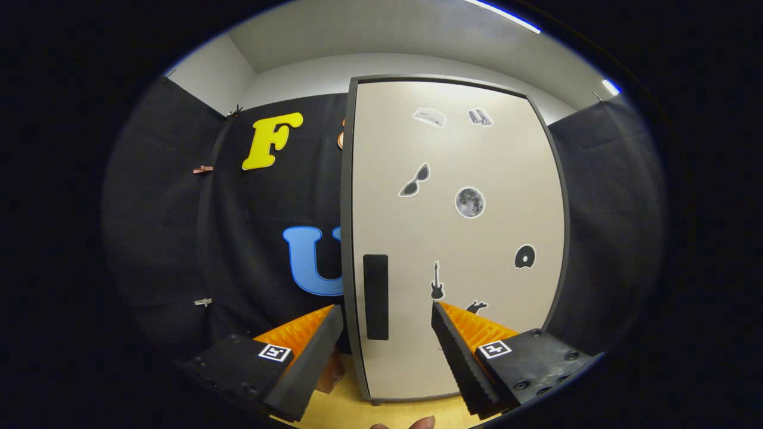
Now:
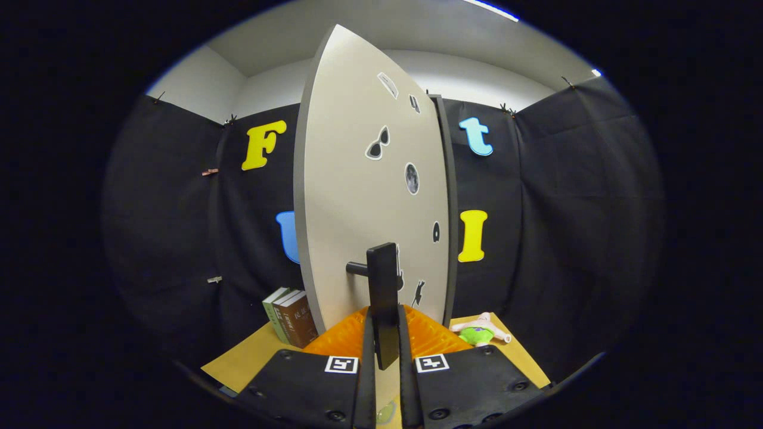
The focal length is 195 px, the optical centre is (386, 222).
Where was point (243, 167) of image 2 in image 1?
[244, 165]
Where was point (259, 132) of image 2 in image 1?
[267, 125]
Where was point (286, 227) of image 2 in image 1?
[296, 246]
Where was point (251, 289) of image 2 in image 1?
[248, 317]
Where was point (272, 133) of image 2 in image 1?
[284, 127]
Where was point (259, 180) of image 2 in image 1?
[261, 182]
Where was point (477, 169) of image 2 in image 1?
hidden
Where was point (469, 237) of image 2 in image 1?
hidden
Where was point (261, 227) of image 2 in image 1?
[260, 241]
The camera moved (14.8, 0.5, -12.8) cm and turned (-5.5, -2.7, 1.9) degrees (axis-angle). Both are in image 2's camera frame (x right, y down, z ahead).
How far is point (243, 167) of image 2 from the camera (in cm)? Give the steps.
Match in image 1: (244, 165)
Lens distortion: too large to triangulate
Depth: about 81.2 cm
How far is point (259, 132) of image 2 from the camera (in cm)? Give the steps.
Match in image 1: (267, 125)
Lens distortion: too large to triangulate
Depth: about 80.3 cm
